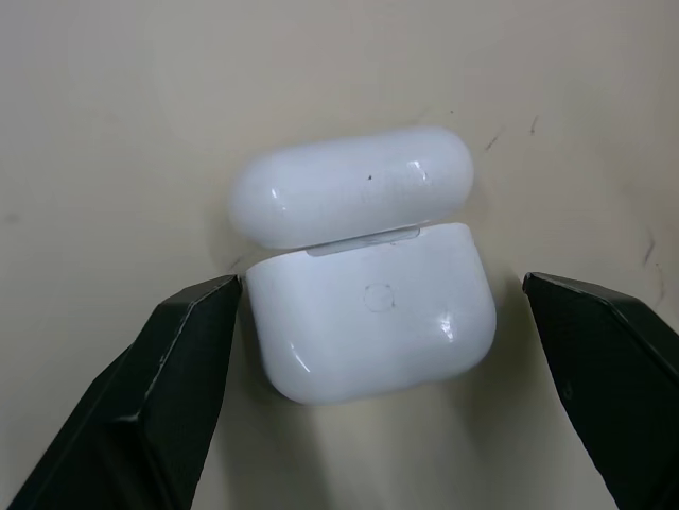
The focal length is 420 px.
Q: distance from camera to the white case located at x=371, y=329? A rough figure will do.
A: 8 cm
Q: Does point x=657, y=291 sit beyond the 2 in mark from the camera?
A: Yep
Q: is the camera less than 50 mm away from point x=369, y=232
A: Nope
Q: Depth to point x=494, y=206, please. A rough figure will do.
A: 11 cm
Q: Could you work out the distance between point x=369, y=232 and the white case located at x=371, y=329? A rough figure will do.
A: 2 cm
